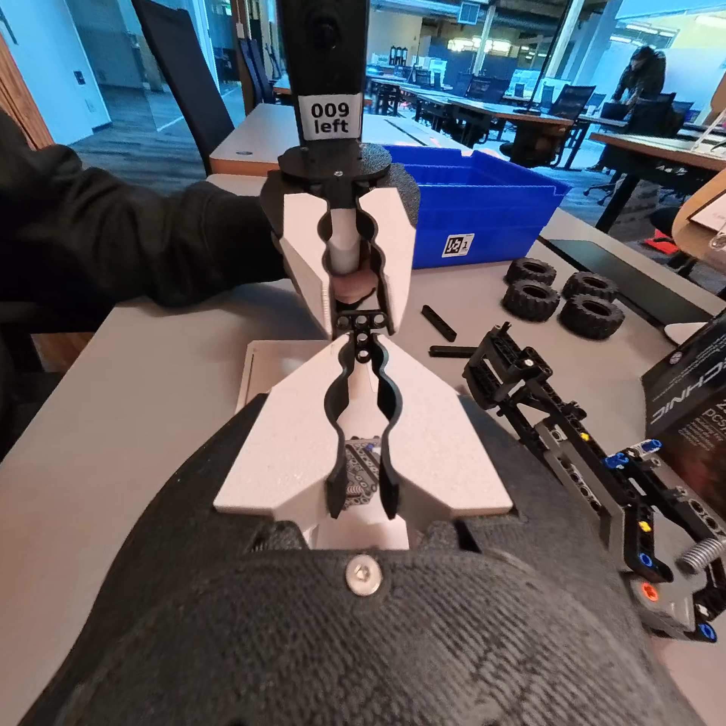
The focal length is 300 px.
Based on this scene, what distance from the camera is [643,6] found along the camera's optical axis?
4450 mm

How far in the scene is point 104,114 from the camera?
3907mm

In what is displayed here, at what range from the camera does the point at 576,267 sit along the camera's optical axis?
0.48 m

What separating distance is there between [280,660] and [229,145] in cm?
92.1

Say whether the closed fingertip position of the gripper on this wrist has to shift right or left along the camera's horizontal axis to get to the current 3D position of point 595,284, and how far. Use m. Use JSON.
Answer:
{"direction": "right", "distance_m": 0.296}

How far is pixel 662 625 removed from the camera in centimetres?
13.8

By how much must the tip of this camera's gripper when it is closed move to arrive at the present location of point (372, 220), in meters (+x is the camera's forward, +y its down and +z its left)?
(0.017, -0.065, -0.005)

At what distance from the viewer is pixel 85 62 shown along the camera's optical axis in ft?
11.59

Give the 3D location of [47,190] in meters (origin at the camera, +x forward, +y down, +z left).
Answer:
(0.246, -0.139, 0.255)

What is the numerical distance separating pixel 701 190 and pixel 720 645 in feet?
1.28

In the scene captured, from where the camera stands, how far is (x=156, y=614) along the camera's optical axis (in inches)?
1.78

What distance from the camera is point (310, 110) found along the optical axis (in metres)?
0.19

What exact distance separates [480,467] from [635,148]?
7.367 feet

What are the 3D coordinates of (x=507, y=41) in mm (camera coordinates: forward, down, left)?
(4827, -5103, -2286)

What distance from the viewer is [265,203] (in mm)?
175

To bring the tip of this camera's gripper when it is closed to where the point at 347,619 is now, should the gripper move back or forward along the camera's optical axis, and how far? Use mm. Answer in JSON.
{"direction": "back", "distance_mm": 108}

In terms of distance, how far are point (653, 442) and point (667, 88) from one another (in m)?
6.62

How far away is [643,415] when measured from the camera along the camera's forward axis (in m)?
0.26

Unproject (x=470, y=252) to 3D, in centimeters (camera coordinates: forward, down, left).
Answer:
(41.4, -15.1, -14.6)

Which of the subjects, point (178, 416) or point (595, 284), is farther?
point (595, 284)

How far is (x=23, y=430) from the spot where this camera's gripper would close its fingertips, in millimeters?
239

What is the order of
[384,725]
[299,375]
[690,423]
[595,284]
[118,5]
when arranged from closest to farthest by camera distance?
[384,725]
[299,375]
[690,423]
[595,284]
[118,5]

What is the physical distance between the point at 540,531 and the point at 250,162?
77.4 centimetres

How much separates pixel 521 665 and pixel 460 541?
2.0 centimetres

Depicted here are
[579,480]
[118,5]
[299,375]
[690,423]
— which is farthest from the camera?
[118,5]

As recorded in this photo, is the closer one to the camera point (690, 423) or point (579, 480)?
point (579, 480)
